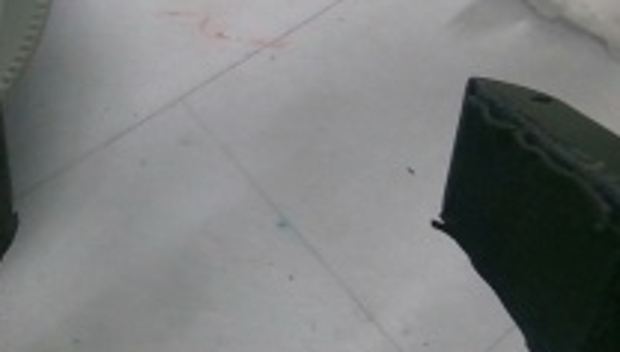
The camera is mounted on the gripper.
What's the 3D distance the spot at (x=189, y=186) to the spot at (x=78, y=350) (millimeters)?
46 mm
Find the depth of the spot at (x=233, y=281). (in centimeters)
15 cm
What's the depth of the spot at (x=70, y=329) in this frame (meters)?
0.13 m
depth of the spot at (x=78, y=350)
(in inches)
5 in
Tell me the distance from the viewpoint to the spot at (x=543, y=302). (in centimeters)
10 cm
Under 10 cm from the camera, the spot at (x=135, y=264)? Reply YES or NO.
NO
